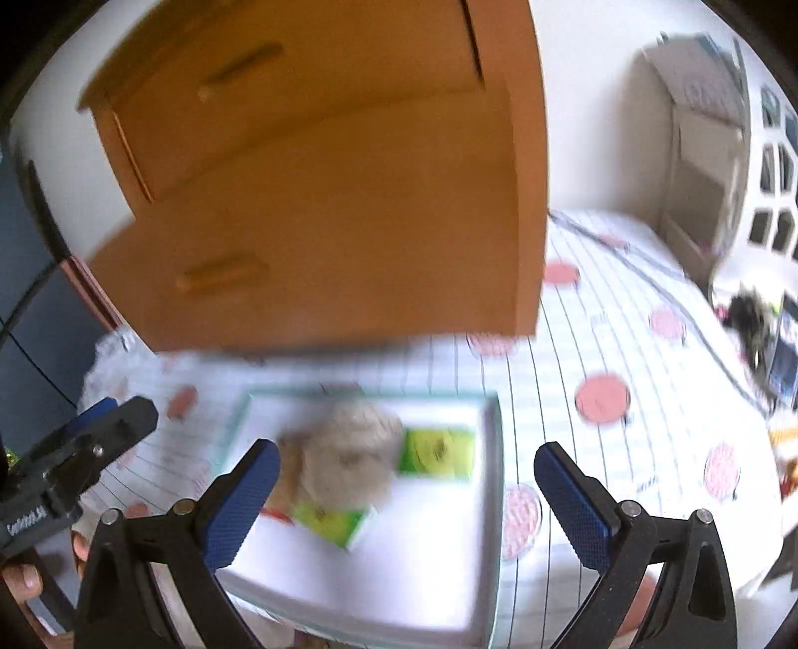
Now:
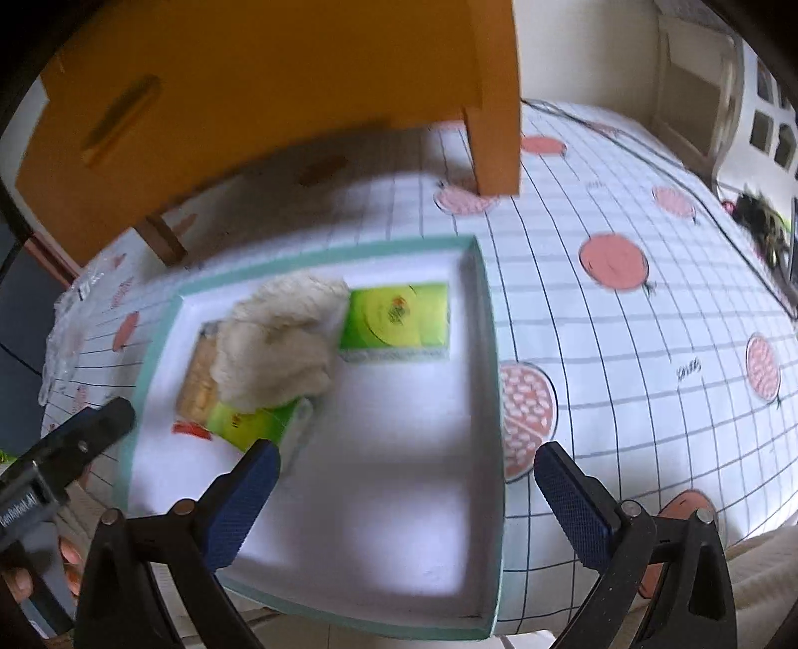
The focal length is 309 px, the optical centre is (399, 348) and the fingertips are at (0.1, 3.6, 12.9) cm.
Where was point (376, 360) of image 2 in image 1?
[422, 482]
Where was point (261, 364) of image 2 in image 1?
[341, 480]
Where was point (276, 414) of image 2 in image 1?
[351, 515]
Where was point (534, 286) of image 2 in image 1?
[536, 425]
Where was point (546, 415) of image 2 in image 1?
[533, 520]
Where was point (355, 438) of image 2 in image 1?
[403, 532]
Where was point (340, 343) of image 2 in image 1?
[399, 469]
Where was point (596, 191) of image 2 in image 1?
[599, 326]
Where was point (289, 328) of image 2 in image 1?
[362, 456]
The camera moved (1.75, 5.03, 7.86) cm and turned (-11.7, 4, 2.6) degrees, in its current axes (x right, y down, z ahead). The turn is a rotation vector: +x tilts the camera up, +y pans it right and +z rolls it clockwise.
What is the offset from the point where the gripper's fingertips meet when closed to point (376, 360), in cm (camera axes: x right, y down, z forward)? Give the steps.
Same point in image 1: (422, 482)
Lens distortion: too large to triangulate
Depth ≈ 18.3 cm
Right of the camera = (x − centre x) × depth ÷ focal length = (376 − 399) × 18.3 ÷ 309 = -1.4 cm
Down from the camera = (y − centre y) × depth ÷ focal length = (360 − 348) × 18.3 ÷ 309 = 0.7 cm
From the fingertips = (right, down, depth) − fingertips = (-1.4, 0.7, 18.3) − (0.1, 3.6, 12.9) = (-1.5, -2.9, 5.4) cm
Would the fingertips close on that exact spot? no
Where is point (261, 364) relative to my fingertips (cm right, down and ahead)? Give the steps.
Same point in image 1: (341, 480)
Lens distortion: too large to triangulate
Depth ≈ 16.5 cm
Right of the camera ≈ -7.9 cm
Down from the camera ≈ 0.9 cm
From the fingertips = (right, down, depth) − fingertips = (-7.9, 0.9, 16.5) − (0.1, 3.6, 12.9) = (-8.0, -2.7, 3.6) cm
Would the fingertips close on that exact spot? no
